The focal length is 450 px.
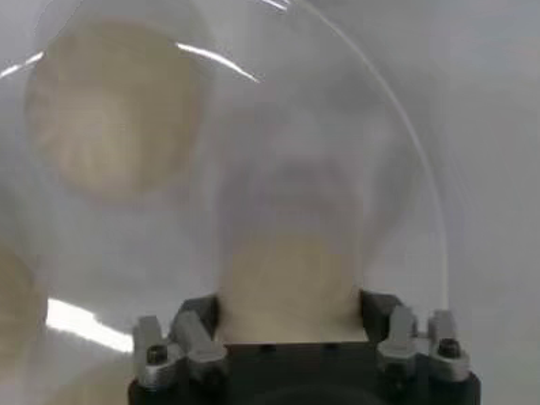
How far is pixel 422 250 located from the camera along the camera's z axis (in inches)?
9.85

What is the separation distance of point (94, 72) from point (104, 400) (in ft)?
0.570

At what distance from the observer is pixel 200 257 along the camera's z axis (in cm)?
25.9

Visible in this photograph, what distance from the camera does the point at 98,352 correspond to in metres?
0.256

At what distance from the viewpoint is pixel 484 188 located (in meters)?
0.257

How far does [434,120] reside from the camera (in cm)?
25.3

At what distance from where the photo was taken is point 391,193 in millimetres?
246

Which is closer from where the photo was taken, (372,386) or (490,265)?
(372,386)

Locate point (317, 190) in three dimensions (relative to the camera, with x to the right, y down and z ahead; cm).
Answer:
(2.8, -0.7, 26.1)

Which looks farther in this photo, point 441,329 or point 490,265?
point 490,265

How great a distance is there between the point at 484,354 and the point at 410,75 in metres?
0.166

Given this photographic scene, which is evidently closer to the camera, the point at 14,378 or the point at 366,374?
the point at 366,374

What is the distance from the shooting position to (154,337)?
0.162 metres

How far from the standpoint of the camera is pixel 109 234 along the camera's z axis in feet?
0.845

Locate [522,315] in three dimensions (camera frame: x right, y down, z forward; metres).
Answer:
(0.149, 0.067, 0.260)

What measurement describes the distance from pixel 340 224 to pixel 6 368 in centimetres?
20.2

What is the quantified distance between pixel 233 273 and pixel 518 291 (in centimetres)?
16.9

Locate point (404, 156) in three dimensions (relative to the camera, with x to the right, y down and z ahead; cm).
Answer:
(7.4, -2.5, 24.7)

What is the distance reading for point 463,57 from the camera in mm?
257

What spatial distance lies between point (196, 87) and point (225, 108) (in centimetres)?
2.6

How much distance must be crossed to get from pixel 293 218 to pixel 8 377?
0.590 ft
